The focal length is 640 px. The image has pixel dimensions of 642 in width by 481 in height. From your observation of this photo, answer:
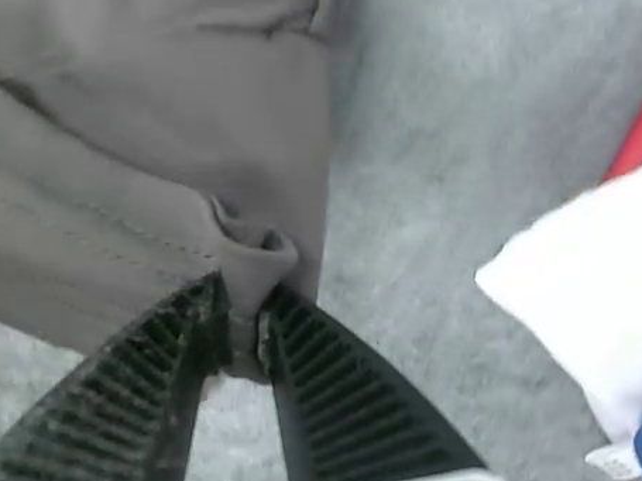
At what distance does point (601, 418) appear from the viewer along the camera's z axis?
0.22 meters

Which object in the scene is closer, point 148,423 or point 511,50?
point 148,423

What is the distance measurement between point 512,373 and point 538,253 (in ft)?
0.17

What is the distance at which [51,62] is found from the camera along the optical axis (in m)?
0.16

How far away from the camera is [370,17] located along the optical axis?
0.546 ft

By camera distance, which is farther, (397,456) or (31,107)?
(31,107)

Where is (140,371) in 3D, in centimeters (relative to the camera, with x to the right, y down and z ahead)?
(-2.9, 2.1, 10.1)

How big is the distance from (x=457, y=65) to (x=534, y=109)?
25mm

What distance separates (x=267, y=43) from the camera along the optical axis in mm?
162

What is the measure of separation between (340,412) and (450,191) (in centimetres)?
10.4

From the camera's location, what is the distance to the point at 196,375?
0.11 meters

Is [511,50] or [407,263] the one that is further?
[407,263]

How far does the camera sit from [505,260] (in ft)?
0.61

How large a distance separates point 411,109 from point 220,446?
0.427 ft

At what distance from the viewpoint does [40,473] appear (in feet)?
0.26

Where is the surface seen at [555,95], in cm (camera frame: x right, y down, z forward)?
(6.3, -3.9, 17.6)

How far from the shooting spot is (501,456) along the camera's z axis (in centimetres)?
22.6

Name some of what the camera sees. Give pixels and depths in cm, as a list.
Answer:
- white shirt [604,291]: 17.4 cm
